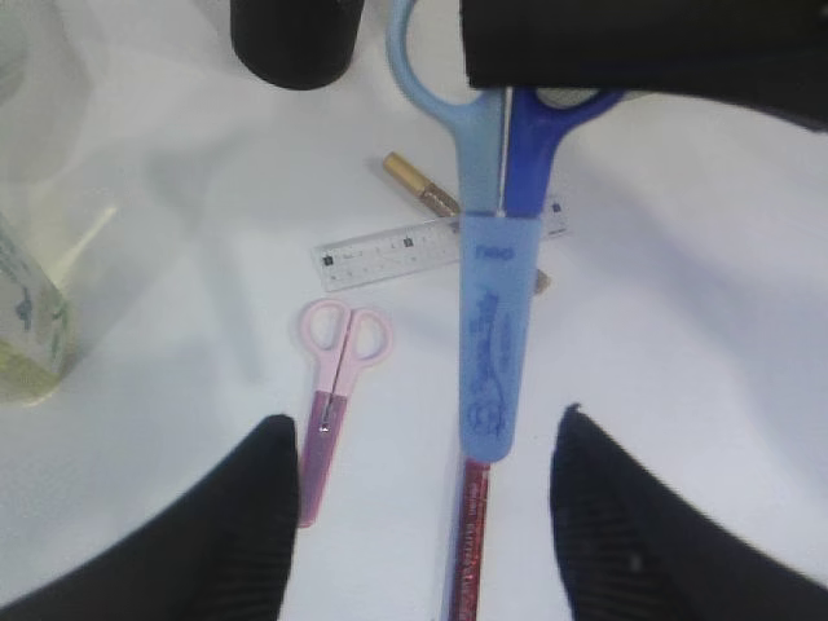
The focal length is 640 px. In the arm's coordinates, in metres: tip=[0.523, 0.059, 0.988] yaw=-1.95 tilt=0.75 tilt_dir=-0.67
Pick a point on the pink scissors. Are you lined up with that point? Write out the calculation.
Pink scissors: pixel (340, 361)
Where the gripper would land, going straight down: (306, 493)
Offset right in the image ≈ 0.014 m
Offset up in the image ≈ 0.069 m
Image right, in the arm's axes = (cos(yaw), sin(yaw)) = (cos(-1.95), sin(-1.95)) = (-0.370, -0.929)
Image up, in the arm's axes = (-sin(yaw), cos(yaw)) = (0.929, -0.370)
Move = offset right × image right + offset up × image up = 0.014 × (-0.370, -0.929) + 0.069 × (0.929, -0.370) = (0.059, -0.039) m
Goal = tip + move = (0.523, 0.059) + (0.059, -0.039) = (0.582, 0.020) m
Length of the move = √(0.059² + (-0.039)²) = 0.071 m
Lined up (within 0.02 m)? 0.071 ≥ 0.02, so no
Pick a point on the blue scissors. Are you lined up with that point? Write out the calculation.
Blue scissors: pixel (498, 246)
Where the gripper would land, going straight down: (306, 493)
Offset right in the image ≈ 0.021 m
Offset up in the image ≈ 0.050 m
Image right, in the arm's axes = (cos(yaw), sin(yaw)) = (cos(-1.95), sin(-1.95)) = (-0.370, -0.929)
Image up, in the arm's axes = (-sin(yaw), cos(yaw)) = (0.929, -0.370)
Move = offset right × image right + offset up × image up = 0.021 × (-0.370, -0.929) + 0.050 × (0.929, -0.370) = (0.039, -0.038) m
Goal = tip + move = (0.523, 0.059) + (0.039, -0.038) = (0.562, 0.021) m
Length of the move = √(0.039² + (-0.038)²) = 0.054 m
Lined up (within 0.02 m)? 0.054 ≥ 0.02, so no
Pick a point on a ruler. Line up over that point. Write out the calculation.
Ruler: pixel (395, 252)
Where the gripper would land, going straight down: (306, 493)
Offset right in the image ≈ 0.043 m
Offset up in the image ≈ 0.137 m
Image right, in the arm's axes = (cos(yaw), sin(yaw)) = (cos(-1.95), sin(-1.95)) = (-0.370, -0.929)
Image up, in the arm's axes = (-sin(yaw), cos(yaw)) = (0.929, -0.370)
Move = offset right × image right + offset up × image up = 0.043 × (-0.370, -0.929) + 0.137 × (0.929, -0.370) = (0.111, -0.091) m
Goal = tip + move = (0.523, 0.059) + (0.111, -0.091) = (0.634, -0.032) m
Length of the move = √(0.111² + (-0.091)²) = 0.144 m
Lined up before the move (within 0.02 m)? 0.144 ≥ 0.02, so no
